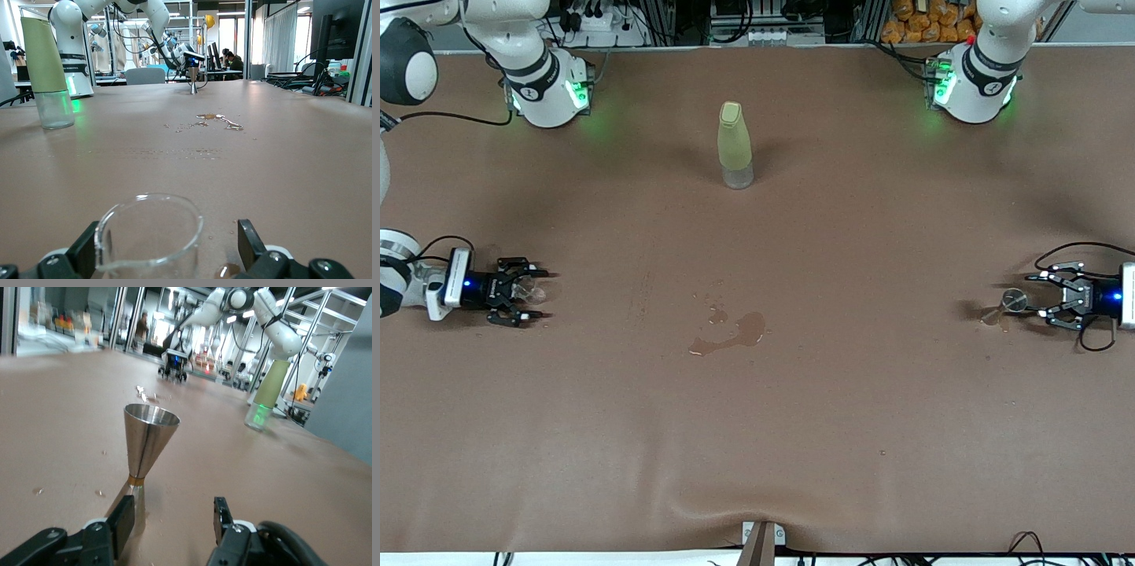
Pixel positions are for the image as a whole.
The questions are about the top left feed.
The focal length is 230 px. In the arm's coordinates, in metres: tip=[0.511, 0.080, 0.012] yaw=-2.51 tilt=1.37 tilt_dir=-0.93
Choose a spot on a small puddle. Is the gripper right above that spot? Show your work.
Small puddle: at (207, 116)
Spot straight below the gripper: (173, 245)
Error right in the picture ~ 0.065 m
Error up in the picture ~ 0.432 m
Picture right, in the arm's axes = (cos(yaw), sin(yaw)) = (cos(-2.51), sin(-2.51)) = (-0.807, -0.590)
Picture up, in the arm's axes = (-sin(yaw), cos(yaw)) = (0.590, -0.807)
Move = error right * picture right + error up * picture up = 0.065 * (-0.807, -0.590) + 0.432 * (0.590, -0.807) = (0.202, -0.387) m
Goal = tip + move = (0.511, 0.080) + (0.202, -0.387) = (0.713, -0.307) m
Length of the move = sqrt(0.202**2 + (-0.387)**2) = 0.437 m
Lined up (within 0.02 m)? 0.437 >= 0.02, so no
